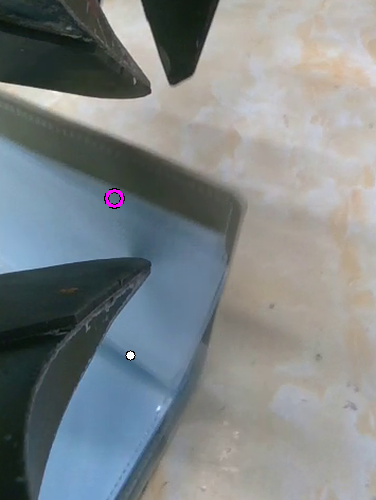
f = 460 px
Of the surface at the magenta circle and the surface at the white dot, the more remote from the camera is the surface at the white dot.
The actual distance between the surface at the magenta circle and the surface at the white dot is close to 6.1 cm.
